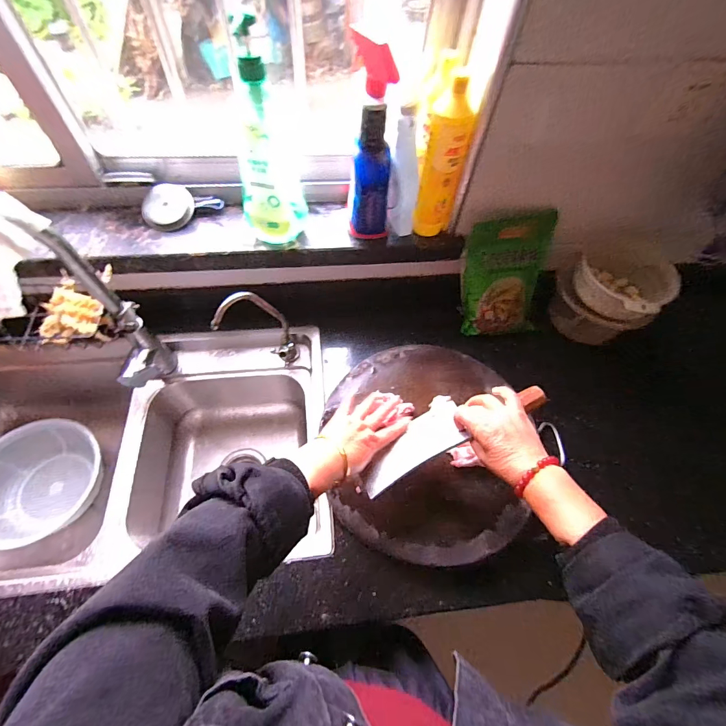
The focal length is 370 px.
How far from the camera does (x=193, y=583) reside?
0.263 metres

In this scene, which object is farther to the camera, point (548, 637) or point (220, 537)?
point (548, 637)

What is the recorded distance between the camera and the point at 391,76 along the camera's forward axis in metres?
0.491

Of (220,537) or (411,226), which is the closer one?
(220,537)

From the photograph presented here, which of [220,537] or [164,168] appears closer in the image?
[220,537]

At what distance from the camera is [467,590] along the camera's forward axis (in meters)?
0.544

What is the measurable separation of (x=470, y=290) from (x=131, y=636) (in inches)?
27.31

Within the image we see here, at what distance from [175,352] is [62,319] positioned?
19.9cm

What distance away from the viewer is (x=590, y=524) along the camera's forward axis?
35.8 cm

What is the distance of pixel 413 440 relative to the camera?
52.9 cm

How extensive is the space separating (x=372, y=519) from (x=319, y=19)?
839 mm

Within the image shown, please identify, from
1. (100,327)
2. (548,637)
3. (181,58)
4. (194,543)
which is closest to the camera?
(194,543)

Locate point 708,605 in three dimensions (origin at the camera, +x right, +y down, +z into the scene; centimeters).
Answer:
(26.1, 18.3, 27.6)

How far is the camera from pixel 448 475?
0.575m

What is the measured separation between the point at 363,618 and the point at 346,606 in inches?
1.14

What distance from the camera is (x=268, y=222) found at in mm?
623

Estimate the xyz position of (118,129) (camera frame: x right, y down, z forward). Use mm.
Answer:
(-477, -457, 715)

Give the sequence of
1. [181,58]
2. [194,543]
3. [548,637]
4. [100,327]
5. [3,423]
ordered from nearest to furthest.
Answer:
[194,543] < [100,327] < [181,58] < [548,637] < [3,423]

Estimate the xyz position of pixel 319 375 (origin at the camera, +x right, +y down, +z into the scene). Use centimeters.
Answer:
(-8.8, 2.5, 73.4)

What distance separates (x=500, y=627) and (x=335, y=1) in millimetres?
1262

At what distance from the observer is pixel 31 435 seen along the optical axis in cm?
79.6

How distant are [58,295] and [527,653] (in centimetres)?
111.9

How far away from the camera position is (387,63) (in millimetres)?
482
